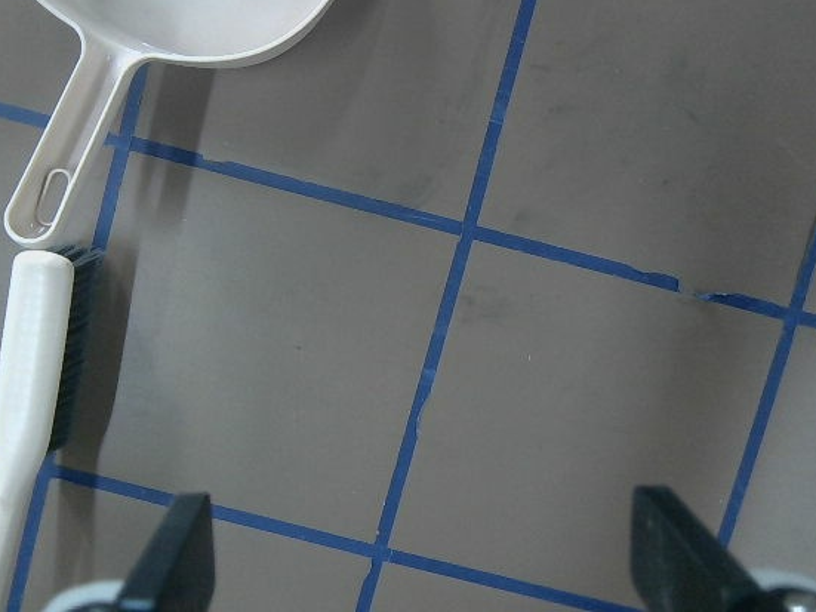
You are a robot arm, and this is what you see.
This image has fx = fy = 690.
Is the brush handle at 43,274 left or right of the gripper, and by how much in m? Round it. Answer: Left 0.21 meters.
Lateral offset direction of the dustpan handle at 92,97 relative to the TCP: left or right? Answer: Left.
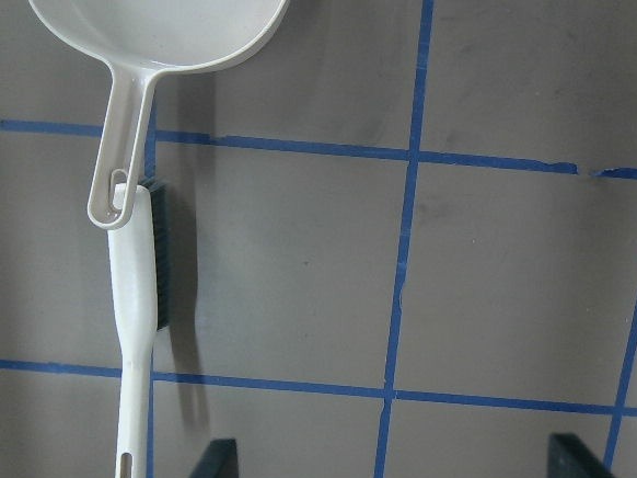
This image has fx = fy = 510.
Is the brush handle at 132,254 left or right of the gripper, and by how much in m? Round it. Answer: Left 0.20 meters.
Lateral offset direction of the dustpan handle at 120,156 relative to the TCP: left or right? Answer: Left.
